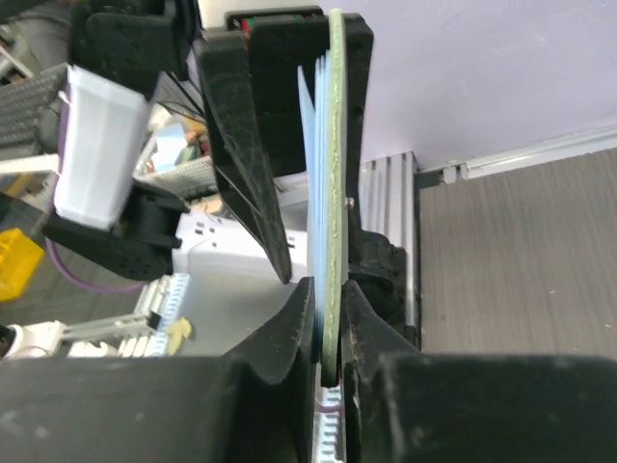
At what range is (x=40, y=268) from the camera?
2989 mm

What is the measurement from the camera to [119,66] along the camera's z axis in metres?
0.288

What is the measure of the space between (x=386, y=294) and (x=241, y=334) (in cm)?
29.9

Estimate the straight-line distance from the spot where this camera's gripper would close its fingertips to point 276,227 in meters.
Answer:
0.075

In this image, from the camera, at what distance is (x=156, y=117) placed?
1.211 meters

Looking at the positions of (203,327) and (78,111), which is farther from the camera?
(203,327)

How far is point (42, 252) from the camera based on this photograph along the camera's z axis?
10.282 feet

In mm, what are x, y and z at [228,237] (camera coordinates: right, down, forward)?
(-89, 7, 474)

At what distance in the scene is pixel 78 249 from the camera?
16.72 inches

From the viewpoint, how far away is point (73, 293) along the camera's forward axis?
2572mm

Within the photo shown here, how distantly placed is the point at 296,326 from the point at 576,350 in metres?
0.480

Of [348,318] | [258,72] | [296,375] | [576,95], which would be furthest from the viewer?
[576,95]

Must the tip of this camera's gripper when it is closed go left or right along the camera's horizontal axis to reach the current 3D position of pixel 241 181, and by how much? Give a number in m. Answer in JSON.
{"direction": "left", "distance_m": 0.043}

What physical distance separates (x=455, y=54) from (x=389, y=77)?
10.3cm

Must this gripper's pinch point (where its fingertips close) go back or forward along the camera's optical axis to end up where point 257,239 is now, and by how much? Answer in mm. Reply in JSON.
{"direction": "forward", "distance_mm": 93}

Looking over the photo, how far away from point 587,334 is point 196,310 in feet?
2.056

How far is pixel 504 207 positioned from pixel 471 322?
0.188m

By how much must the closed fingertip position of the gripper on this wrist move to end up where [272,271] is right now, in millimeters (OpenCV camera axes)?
(-48, 26, 337)

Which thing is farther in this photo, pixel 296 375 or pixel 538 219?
pixel 538 219

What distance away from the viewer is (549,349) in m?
0.463

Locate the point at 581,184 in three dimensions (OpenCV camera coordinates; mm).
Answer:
(387, -66, 563)

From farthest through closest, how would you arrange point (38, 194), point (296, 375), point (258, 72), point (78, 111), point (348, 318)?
1. point (38, 194)
2. point (78, 111)
3. point (258, 72)
4. point (348, 318)
5. point (296, 375)

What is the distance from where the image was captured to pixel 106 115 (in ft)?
1.065

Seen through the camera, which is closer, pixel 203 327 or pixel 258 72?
pixel 258 72

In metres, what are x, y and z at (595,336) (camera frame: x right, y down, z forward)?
(0.325, 0.119, 0.448)

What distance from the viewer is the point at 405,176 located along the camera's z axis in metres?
0.736

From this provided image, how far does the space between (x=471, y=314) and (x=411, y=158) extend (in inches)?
13.06
